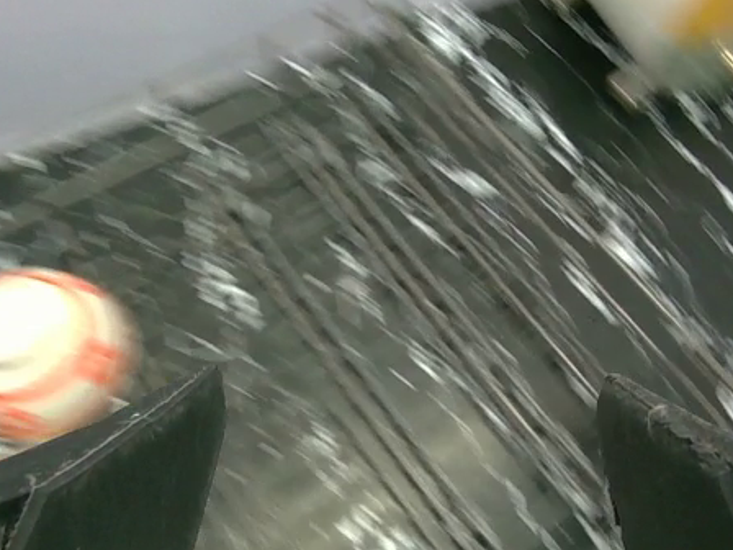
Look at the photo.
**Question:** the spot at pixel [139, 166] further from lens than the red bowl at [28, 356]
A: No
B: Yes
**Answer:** B

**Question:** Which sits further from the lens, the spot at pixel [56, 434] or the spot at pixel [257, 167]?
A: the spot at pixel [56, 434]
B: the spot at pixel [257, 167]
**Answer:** B

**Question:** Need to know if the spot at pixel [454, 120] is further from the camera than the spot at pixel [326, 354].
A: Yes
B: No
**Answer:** A

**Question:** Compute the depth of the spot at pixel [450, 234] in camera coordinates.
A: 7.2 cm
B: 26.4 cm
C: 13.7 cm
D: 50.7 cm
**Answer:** D

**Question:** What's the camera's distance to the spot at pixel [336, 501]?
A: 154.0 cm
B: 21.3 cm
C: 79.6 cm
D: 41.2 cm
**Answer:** D

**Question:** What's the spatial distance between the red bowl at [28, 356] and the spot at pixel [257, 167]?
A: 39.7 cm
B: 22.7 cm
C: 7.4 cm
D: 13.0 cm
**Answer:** B

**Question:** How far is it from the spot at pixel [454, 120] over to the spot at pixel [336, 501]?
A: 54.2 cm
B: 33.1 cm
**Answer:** B

